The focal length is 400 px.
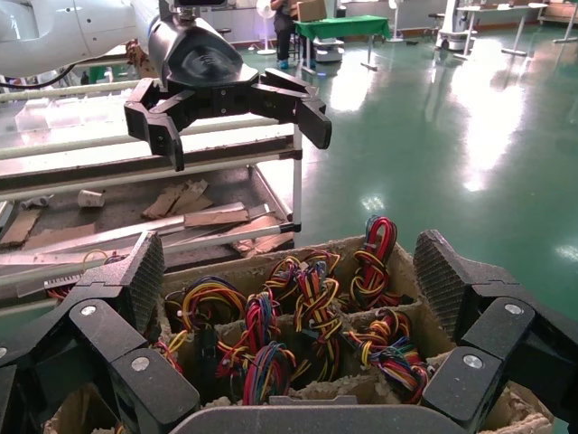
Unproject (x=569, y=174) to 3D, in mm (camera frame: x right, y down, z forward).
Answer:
(1722, -259, 2539)

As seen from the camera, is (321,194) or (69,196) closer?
(69,196)

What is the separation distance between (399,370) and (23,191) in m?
1.03

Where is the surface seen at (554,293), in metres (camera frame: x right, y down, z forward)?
(1.076, 0.311, 1.670)

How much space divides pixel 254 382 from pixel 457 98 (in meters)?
4.04

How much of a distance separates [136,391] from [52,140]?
1.21 metres

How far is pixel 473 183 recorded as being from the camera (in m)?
2.43

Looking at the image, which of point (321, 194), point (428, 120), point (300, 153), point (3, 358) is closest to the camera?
point (3, 358)

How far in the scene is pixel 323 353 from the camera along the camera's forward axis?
0.41m

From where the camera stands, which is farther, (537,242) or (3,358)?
(537,242)

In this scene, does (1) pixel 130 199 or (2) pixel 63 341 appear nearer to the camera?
(2) pixel 63 341

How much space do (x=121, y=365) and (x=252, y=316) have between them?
27.7 centimetres

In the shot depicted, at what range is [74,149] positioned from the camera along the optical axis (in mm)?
991

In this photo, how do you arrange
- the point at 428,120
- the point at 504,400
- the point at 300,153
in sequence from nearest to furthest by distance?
the point at 504,400 < the point at 300,153 < the point at 428,120

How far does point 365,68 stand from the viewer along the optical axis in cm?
474.1

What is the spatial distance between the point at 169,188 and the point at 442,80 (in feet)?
11.83

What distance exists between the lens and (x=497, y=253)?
187.2 centimetres

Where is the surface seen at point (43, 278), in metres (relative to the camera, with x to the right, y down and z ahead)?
(-0.755, 0.187, 1.153)

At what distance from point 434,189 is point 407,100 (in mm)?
1671

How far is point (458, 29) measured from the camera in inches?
215.18

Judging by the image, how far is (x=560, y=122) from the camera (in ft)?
10.77

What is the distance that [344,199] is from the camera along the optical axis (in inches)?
87.98

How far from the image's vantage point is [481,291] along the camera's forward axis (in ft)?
0.37
